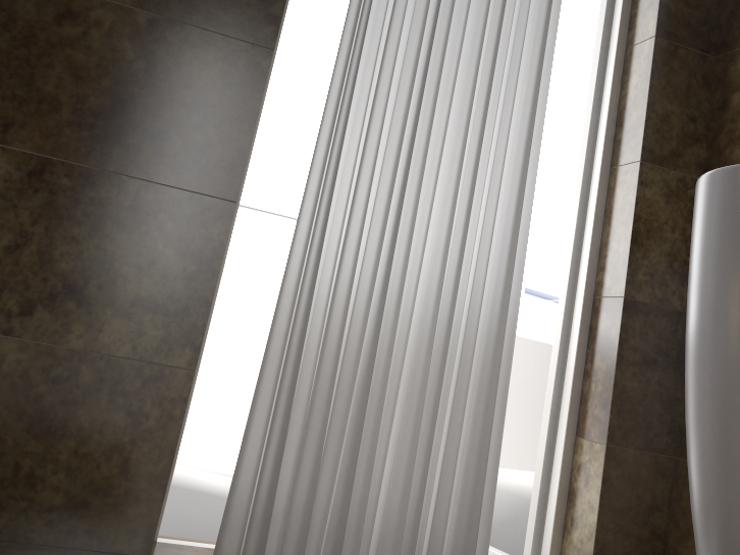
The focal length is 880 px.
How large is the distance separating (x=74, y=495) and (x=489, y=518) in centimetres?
88

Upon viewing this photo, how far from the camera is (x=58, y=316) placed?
1.81 m

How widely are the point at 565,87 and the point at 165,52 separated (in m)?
1.27

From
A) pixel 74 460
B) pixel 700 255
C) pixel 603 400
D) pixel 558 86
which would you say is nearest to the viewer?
pixel 700 255

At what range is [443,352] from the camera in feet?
6.61

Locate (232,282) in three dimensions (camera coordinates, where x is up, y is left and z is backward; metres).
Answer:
(-0.02, 0.67, -4.40)

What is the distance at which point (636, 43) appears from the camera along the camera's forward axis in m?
2.38

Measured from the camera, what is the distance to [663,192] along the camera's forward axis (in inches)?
89.9

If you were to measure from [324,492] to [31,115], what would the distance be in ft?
3.20

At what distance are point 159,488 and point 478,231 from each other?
0.88m

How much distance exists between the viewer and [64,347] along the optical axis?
5.95ft

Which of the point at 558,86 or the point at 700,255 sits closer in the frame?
the point at 700,255

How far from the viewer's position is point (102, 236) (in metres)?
1.84

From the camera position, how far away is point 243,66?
6.34 feet

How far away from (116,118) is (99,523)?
796 millimetres

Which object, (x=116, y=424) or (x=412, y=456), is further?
(x=412, y=456)

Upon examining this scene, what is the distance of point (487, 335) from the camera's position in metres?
2.05

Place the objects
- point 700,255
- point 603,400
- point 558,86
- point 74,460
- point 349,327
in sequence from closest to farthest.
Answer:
point 700,255 < point 74,460 < point 349,327 < point 603,400 < point 558,86

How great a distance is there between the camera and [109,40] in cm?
184

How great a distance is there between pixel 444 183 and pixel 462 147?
0.31 feet

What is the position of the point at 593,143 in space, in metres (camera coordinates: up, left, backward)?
(0.38, -0.64, -2.45)

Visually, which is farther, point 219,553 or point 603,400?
point 603,400

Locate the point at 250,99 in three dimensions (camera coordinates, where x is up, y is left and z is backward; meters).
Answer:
(0.40, 0.27, -1.94)
